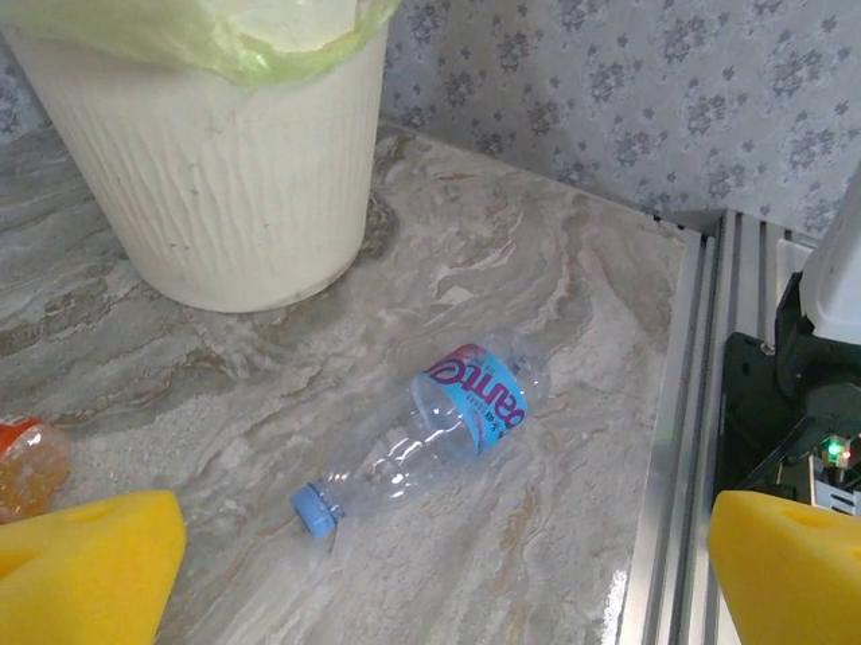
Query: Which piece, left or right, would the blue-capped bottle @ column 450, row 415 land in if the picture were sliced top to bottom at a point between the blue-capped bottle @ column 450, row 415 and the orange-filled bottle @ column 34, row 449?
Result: Right
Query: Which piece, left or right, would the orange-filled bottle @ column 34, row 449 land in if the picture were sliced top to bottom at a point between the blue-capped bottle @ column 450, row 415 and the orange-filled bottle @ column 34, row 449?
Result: Left
